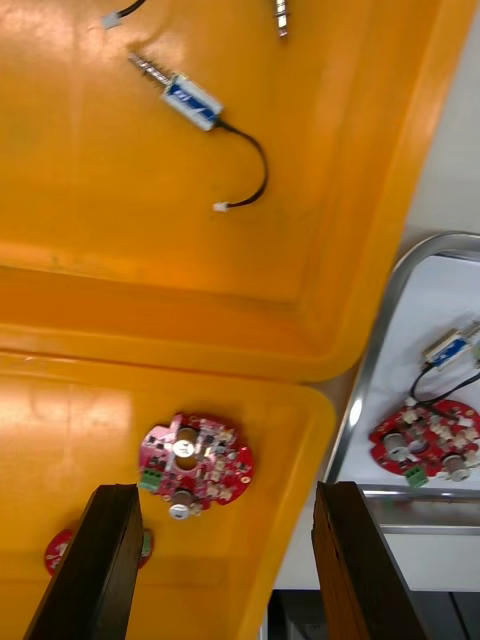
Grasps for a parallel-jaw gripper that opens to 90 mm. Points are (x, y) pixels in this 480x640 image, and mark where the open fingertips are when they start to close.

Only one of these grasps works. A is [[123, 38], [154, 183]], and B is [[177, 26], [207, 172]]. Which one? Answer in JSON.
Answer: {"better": "B", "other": "slips"}

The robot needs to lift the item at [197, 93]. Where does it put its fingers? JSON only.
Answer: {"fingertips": [[165, 128], [201, 65]]}

